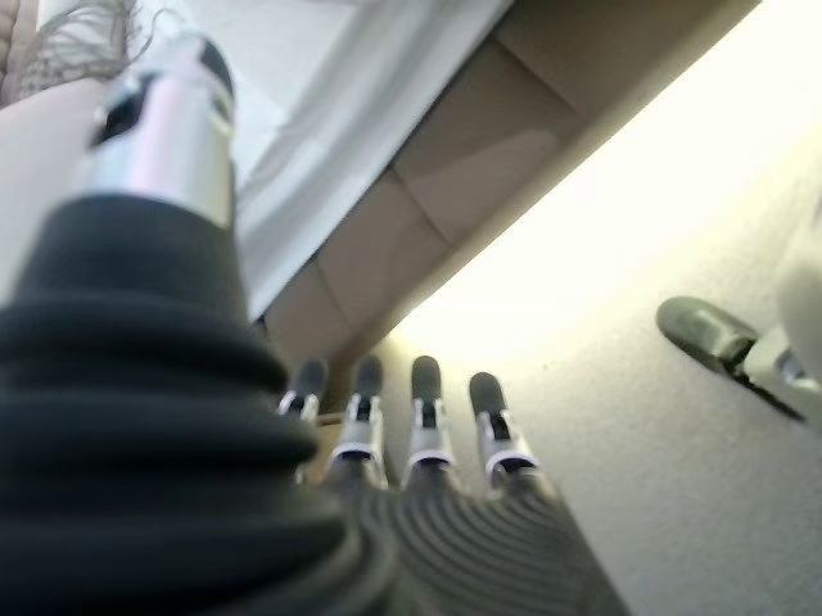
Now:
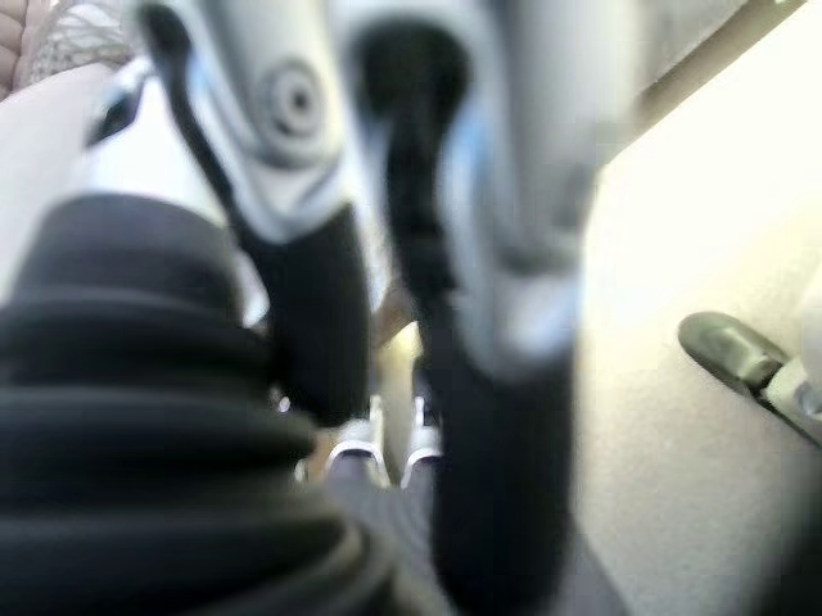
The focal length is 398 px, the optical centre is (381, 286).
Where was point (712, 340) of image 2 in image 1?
[687, 323]
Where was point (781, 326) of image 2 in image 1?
[750, 306]
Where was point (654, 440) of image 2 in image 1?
[639, 421]
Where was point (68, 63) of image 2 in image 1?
[59, 79]
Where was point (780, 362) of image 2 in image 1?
[751, 339]
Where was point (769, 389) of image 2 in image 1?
[746, 363]
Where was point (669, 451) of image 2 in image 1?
[654, 430]
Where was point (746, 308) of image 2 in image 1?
[716, 292]
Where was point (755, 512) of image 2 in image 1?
[737, 483]
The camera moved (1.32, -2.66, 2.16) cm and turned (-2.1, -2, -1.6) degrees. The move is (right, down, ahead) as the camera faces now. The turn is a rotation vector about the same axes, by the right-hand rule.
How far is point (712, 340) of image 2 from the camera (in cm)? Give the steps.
Match in image 1: (687, 323)
Lens distortion: too large to triangulate
Estimated depth ≈ 50.6 cm
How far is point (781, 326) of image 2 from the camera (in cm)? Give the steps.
Match in image 1: (750, 306)
Lens distortion: too large to triangulate
Estimated depth ≈ 47.9 cm
